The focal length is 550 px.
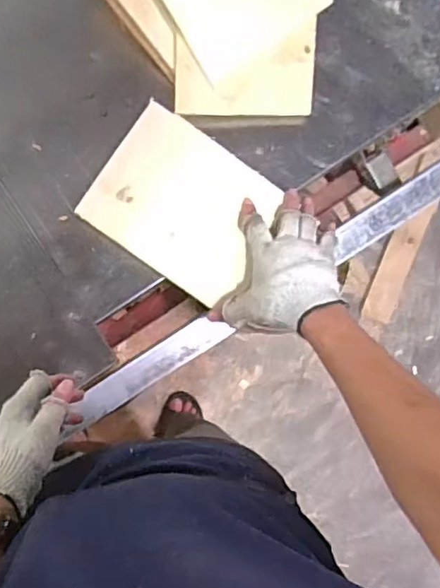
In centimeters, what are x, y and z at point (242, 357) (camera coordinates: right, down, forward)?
(5.1, 16.1, 136.3)

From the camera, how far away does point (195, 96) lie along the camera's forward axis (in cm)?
69.3

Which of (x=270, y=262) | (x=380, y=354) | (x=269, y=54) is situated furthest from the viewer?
(x=269, y=54)

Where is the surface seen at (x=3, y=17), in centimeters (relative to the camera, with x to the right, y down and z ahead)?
(-26.5, -32.9, 69.0)

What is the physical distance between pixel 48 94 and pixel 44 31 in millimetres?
73

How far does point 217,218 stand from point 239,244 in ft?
0.13

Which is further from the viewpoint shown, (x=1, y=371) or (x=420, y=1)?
(x=420, y=1)

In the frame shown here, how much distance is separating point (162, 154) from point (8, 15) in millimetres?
252

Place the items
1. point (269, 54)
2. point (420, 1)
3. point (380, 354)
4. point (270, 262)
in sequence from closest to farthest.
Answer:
1. point (380, 354)
2. point (270, 262)
3. point (269, 54)
4. point (420, 1)

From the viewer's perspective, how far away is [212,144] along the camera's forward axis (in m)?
0.69

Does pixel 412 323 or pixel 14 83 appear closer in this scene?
pixel 14 83

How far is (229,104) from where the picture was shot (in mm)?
699

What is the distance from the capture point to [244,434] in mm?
1325

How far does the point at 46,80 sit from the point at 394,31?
424 mm

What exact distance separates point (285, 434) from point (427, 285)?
1.597 feet

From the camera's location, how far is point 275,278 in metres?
0.62

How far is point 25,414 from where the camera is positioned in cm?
50.1

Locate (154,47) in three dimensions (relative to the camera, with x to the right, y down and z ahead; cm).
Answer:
(-8.2, -28.2, 69.2)

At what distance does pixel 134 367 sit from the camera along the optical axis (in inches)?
26.32

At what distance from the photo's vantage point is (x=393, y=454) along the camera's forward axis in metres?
0.47

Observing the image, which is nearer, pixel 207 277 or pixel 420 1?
pixel 207 277

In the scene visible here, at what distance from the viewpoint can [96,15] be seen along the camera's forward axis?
0.69 m

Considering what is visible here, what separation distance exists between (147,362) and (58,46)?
39.5 centimetres
